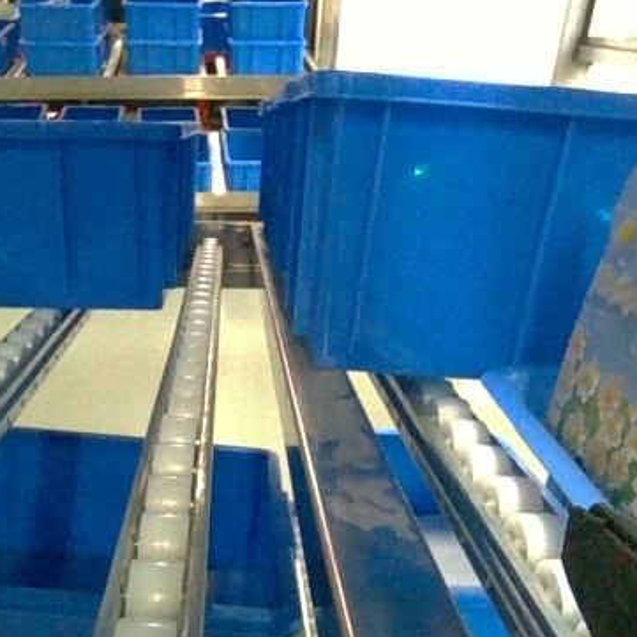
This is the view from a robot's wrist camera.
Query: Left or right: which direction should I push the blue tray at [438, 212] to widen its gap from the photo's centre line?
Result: right
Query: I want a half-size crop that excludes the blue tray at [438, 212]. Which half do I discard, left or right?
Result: right
